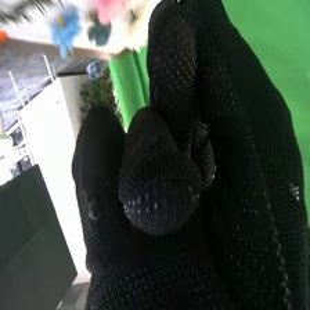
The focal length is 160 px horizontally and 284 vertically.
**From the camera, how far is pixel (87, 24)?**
That's 31.2 centimeters.

